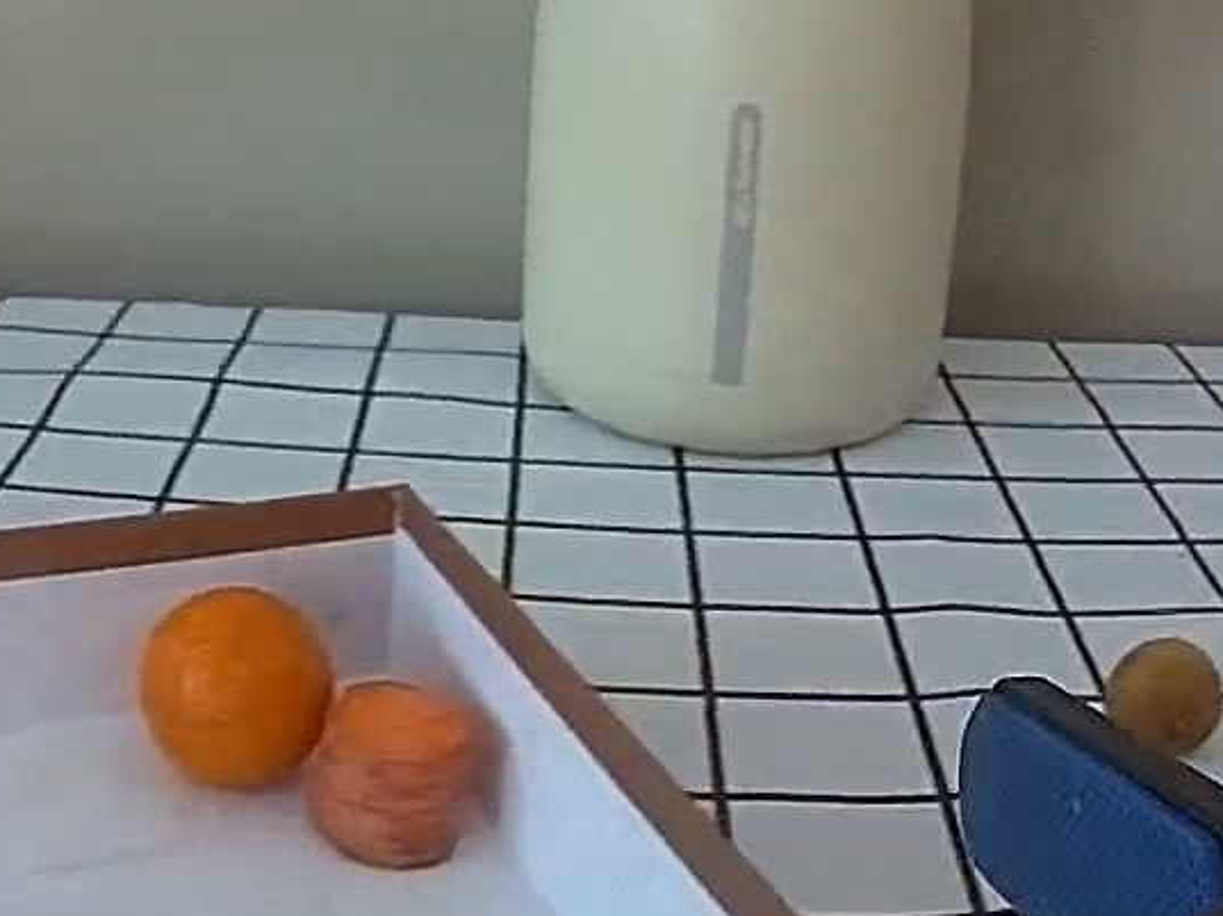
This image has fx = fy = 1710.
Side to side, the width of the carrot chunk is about 0.03 m.
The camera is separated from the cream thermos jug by 0.45 m.
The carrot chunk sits 0.30 m from the camera.
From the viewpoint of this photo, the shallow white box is 0.26 m away.
